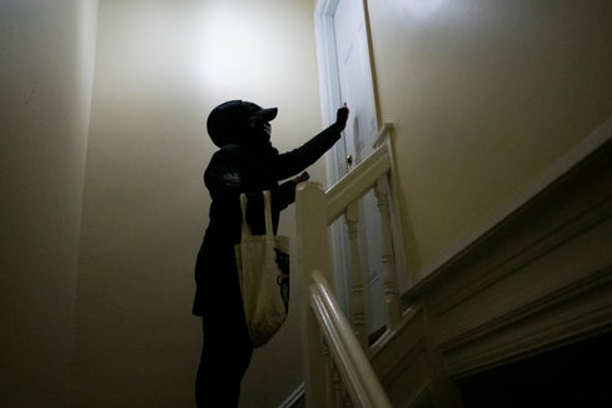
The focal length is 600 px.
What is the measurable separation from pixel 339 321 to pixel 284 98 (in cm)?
232

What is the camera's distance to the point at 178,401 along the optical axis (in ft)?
9.16

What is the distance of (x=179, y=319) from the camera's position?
2.96 m

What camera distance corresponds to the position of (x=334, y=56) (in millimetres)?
3772

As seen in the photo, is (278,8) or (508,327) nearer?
(508,327)

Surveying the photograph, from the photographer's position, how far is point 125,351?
285cm

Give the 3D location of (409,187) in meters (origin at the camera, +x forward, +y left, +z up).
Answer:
(2.22, -0.38, 0.06)

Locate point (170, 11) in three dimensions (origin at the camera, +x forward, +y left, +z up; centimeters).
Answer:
(376, 83, 118)

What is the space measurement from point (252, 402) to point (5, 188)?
1.57m

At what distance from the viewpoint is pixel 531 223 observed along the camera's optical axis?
1444 mm

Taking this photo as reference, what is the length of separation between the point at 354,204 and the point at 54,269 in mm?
1257

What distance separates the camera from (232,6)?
3888 millimetres

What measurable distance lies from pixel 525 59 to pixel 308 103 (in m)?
2.23

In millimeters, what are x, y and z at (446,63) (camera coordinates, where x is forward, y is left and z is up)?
(1971, -457, 458)

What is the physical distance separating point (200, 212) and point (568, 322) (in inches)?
88.4

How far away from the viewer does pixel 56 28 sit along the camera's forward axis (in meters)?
2.54

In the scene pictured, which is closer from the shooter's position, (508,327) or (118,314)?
(508,327)

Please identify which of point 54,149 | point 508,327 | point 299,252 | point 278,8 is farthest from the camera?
point 278,8

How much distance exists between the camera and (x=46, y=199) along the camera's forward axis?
7.69 ft

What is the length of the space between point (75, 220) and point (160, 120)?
781mm

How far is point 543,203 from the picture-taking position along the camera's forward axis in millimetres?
1363

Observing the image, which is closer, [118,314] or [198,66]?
[118,314]

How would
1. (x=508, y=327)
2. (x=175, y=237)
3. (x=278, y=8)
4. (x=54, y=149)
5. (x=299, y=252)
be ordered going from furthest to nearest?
(x=278, y=8)
(x=175, y=237)
(x=54, y=149)
(x=299, y=252)
(x=508, y=327)
